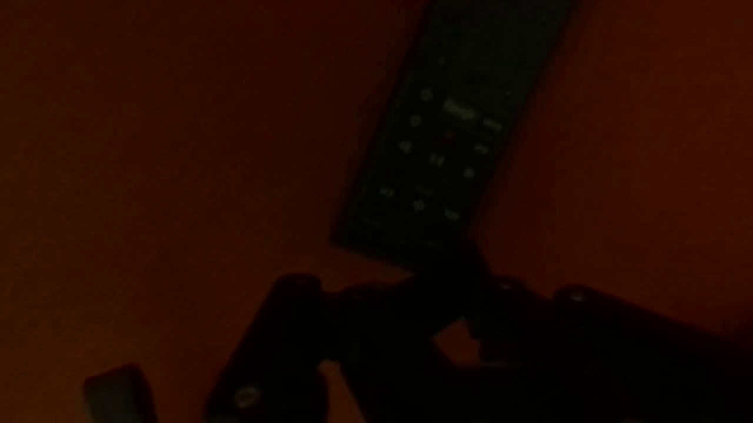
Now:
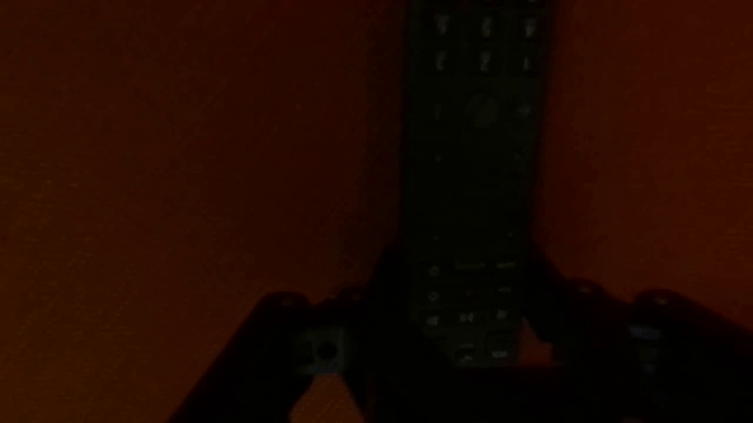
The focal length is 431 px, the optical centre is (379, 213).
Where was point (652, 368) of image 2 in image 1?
on the gripper
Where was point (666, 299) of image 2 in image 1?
on the gripper
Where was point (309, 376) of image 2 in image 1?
on the gripper
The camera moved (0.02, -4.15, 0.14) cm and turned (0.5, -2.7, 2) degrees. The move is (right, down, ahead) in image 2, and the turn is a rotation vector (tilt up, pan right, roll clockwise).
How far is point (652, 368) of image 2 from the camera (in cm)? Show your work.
Match in image 1: it moves with the camera, so can't triangulate
Depth by eye ≈ 11.6 cm
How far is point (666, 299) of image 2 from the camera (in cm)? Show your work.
Match in image 1: it moves with the camera, so can't triangulate
Depth by eye ≈ 11.8 cm
